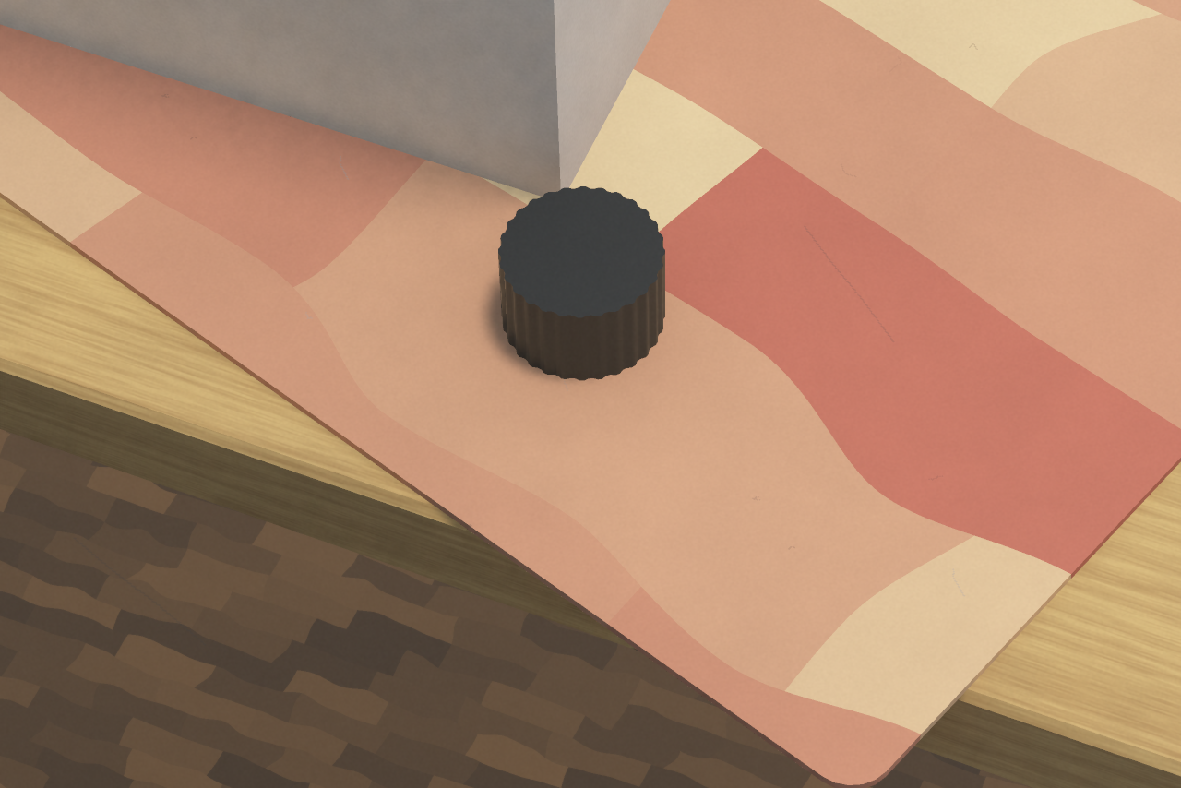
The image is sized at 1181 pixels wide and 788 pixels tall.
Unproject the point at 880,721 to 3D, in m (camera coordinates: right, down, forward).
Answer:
(0.060, 0.067, 0.849)

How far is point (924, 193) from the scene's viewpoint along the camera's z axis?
93.0 centimetres

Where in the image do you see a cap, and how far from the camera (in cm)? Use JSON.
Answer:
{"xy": [582, 282], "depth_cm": 88.8}

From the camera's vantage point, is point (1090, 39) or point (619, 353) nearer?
point (619, 353)

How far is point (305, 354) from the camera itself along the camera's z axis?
90.6 centimetres

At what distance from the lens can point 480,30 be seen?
89.3cm

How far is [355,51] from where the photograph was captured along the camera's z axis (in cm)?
91.7

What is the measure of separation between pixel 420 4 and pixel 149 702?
3.154 feet

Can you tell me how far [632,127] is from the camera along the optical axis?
943 millimetres

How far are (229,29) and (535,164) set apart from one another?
76mm

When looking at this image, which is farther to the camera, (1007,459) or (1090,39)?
(1090,39)

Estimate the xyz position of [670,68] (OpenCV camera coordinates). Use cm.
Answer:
(1.8, -7.5, 95.3)

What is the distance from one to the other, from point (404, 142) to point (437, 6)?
0.05 metres

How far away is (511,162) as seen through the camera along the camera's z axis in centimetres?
92.6

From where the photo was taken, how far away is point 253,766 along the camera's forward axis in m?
1.80

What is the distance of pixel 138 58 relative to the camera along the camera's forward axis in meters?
0.95
